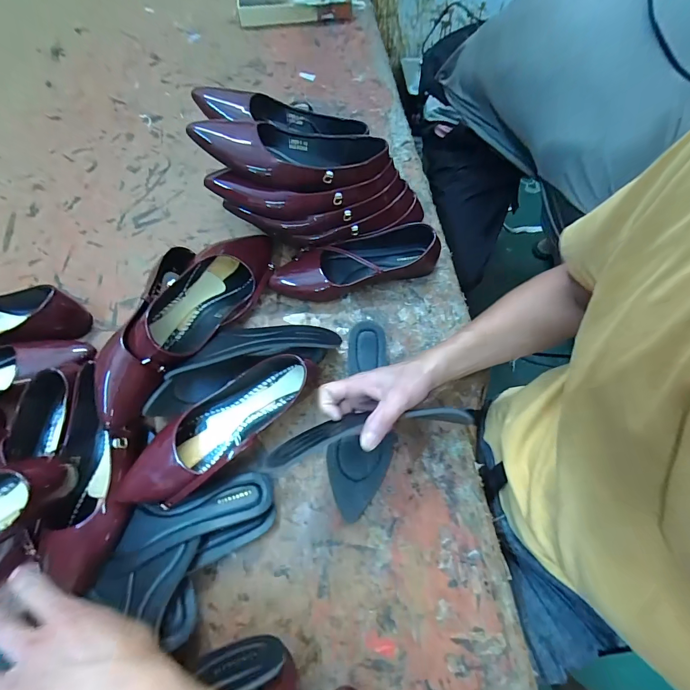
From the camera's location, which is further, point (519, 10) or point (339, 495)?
point (519, 10)

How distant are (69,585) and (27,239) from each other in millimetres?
548

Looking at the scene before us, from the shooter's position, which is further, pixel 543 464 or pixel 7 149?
pixel 7 149

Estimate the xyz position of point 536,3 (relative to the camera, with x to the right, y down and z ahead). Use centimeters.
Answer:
(33.9, -60.5, 61.9)

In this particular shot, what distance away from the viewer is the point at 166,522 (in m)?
0.402

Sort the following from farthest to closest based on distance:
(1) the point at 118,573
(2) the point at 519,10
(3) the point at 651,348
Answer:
(2) the point at 519,10 → (1) the point at 118,573 → (3) the point at 651,348

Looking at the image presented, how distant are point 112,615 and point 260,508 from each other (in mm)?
159

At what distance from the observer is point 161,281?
52.2 cm

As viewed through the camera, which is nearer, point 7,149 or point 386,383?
point 386,383

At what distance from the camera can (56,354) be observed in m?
0.486

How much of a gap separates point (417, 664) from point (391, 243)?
542mm

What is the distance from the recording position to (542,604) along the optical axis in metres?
0.471

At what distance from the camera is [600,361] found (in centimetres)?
28.9

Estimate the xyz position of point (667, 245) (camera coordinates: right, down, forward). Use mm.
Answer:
(223, -69, 242)

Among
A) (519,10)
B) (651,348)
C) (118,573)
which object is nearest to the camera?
(651,348)

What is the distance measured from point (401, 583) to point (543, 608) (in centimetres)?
22.1

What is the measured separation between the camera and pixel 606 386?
28.0 cm

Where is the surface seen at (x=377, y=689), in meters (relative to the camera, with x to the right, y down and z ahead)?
(0.035, 0.366, 0.371)

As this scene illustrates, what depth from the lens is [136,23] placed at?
903 millimetres

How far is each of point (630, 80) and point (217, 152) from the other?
61.5 centimetres

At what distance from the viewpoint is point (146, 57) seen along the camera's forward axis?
0.815 meters

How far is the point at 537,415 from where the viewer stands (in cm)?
43.9

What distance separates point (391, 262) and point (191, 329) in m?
0.318
